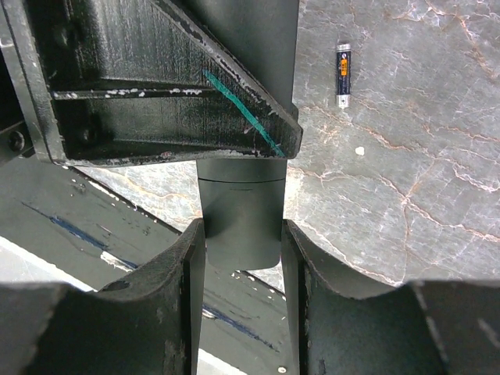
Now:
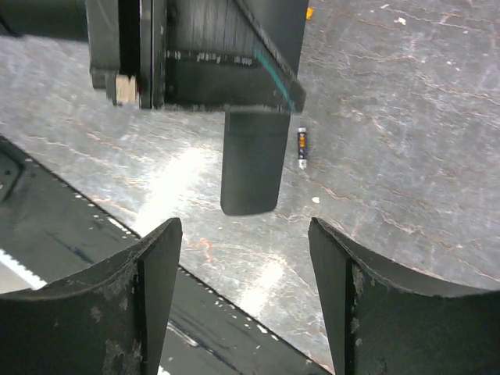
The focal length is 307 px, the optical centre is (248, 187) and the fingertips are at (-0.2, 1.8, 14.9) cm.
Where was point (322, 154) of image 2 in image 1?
[373, 84]
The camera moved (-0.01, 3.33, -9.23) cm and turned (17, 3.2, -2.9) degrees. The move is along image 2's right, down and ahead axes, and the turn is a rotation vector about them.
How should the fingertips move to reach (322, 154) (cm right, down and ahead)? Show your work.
Same point in image 1: (373, 84)
Lens distortion: small
Corrected for the turn = (373, 84) rotated by (-17, -3.2, 2.9) degrees = (350, 185)
Shift in y = 185 - 154 = 31 px
Pixels from centre = 185 - 187 = -2 px
Depth = (focal length * move down - pixels from centre * move ahead) / shift = (307 * 3.33 - (-2) * (-9.23)) / 31 = (1022.31 - 18.46) / 31 = 1003.85 / 31 = 32.4 cm
Right of the camera = (x - centre x) * depth / focal length = (322 - 248) * 32.4 / 307 = 7.8 cm
Down from the camera = (y - centre y) * depth / focal length = (154 - 187) * 32.4 / 307 = -3.5 cm
From the fingertips = (right, down, depth) - fingertips = (7.8, -3.5, 32.4) - (-0.2, 1.8, 14.9) = (8.0, -5.3, 17.5) cm
Between the fingers? no
